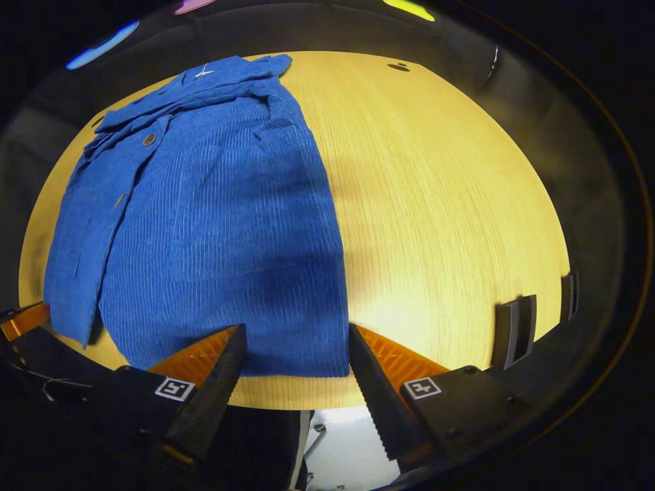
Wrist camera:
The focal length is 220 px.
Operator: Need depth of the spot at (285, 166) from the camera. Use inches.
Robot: About 6.9 in.
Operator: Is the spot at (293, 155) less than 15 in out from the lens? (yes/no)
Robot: yes
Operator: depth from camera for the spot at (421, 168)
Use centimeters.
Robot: 19.8 cm.
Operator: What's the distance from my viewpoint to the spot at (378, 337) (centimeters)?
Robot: Close to 12.7 cm.
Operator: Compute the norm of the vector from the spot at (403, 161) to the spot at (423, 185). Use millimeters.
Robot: Best guess: 34 mm.
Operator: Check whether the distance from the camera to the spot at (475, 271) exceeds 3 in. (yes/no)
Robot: yes
